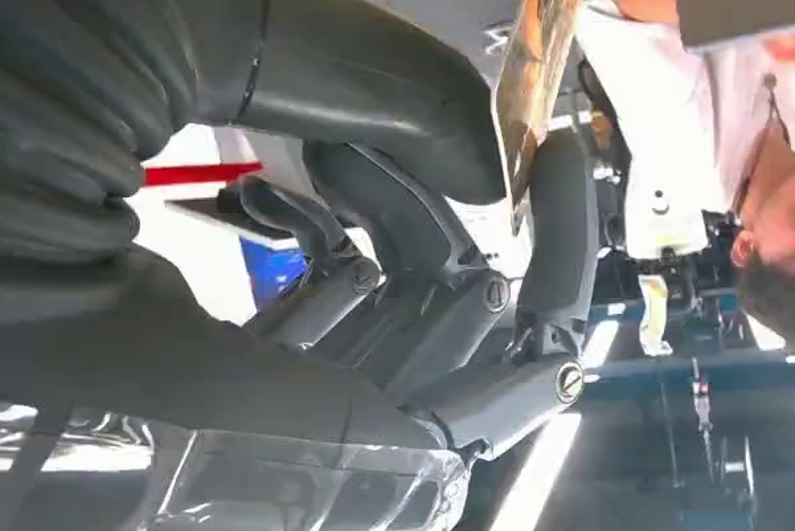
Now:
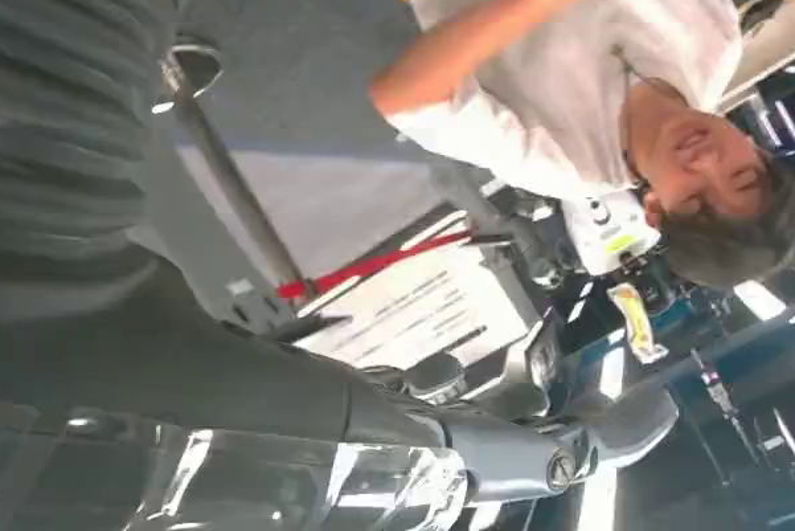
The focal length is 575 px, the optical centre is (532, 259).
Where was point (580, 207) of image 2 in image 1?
[643, 188]
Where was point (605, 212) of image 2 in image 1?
[665, 205]
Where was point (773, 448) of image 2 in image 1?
[732, 471]
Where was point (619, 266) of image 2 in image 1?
[658, 258]
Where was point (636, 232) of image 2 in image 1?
[686, 235]
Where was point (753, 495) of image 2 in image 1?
[697, 505]
